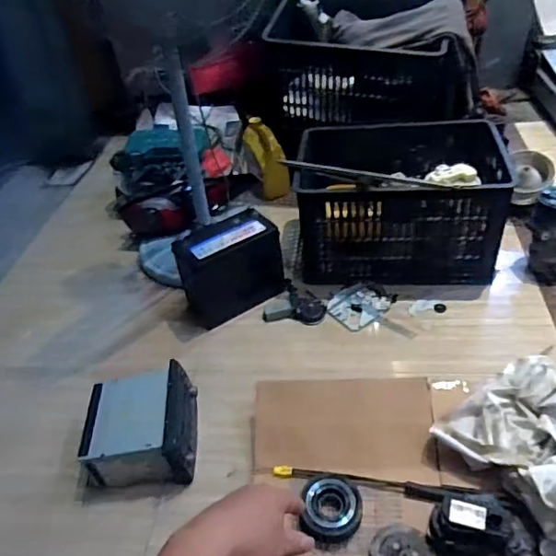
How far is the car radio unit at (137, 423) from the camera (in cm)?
101.0
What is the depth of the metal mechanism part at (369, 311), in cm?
124.9
